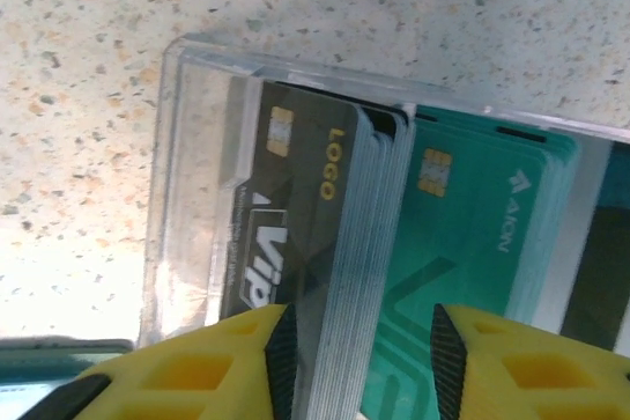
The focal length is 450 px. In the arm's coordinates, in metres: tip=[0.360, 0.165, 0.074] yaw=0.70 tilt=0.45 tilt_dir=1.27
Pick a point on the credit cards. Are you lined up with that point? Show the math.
Credit cards: at (368, 212)
Where the gripper would land: (356, 316)
Error right in the image: about 0.002 m
Error up in the image: about 0.024 m
Image right, in the arm's axes = (cos(yaw), sin(yaw)) = (cos(0.70), sin(0.70)) = (0.765, 0.644)
Image up, in the arm's axes = (-sin(yaw), cos(yaw)) = (-0.644, 0.765)
Move = error right * image right + error up * image up = 0.002 * (0.765, 0.644) + 0.024 * (-0.644, 0.765) = (-0.014, 0.020) m
Target = tip + move = (0.360, 0.165) + (-0.014, 0.020) = (0.346, 0.185) m
Distance to move = sqrt((-0.014)^2 + 0.020^2) = 0.024 m
Lined up (within 0.02 m)? 0.024 >= 0.02, so no
